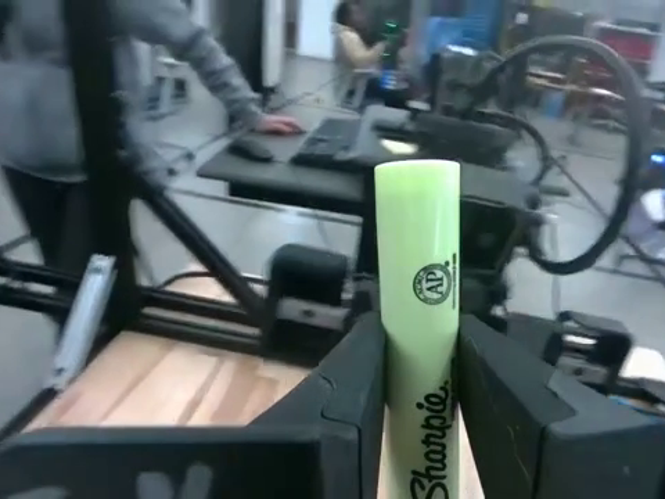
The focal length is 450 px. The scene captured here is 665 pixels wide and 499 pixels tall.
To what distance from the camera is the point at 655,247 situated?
294.6 cm

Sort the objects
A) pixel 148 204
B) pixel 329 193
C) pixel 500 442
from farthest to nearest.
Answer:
pixel 329 193 > pixel 148 204 > pixel 500 442

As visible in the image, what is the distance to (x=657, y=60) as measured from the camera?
3895 millimetres

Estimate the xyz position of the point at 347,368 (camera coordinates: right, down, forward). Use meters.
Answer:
(0.003, 0.020, 0.076)

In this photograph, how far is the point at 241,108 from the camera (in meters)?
1.144

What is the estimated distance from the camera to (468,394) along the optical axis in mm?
88

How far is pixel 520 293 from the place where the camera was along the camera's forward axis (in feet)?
8.111

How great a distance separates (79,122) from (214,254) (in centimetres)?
18.7

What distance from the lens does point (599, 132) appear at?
4532mm

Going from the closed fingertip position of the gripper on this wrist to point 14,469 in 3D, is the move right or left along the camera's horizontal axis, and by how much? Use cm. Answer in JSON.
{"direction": "left", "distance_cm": 4.7}

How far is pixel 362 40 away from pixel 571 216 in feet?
7.526

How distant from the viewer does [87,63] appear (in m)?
0.454

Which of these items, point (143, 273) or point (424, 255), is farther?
point (143, 273)

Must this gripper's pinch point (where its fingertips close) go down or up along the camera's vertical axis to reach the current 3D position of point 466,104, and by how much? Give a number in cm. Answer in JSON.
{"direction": "up", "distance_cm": 16.1}

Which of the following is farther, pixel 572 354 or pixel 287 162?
pixel 287 162

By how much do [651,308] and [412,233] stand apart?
305.7cm

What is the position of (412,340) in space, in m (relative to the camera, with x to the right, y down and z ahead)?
(0.017, 0.019, 0.091)

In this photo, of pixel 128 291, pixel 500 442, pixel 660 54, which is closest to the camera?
pixel 500 442

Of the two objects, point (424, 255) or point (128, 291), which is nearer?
point (424, 255)

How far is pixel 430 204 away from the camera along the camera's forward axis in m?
0.087

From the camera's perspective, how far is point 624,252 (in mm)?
3093

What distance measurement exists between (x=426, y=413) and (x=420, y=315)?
2.2cm

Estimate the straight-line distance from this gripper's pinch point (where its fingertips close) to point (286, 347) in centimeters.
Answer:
14.6

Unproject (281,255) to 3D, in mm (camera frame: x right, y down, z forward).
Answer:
(-24, 3, 218)

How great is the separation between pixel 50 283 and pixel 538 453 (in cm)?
71.9

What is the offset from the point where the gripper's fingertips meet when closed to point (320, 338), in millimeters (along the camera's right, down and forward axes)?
(-27, 28, 130)

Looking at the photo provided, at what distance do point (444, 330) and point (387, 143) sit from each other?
3.087 ft
